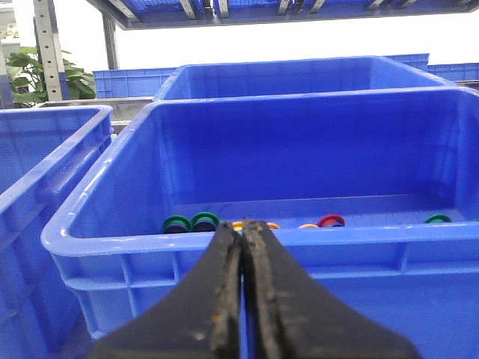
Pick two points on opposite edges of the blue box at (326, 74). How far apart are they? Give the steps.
Real span ≈ 43.0 cm
Edges: (165, 83), (419, 70)
Span in pixels = sqrt((419 - 165)^2 + (83 - 70)^2) = 254 px
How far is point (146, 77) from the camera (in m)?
1.395
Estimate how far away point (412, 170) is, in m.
0.532
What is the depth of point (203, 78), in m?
0.759
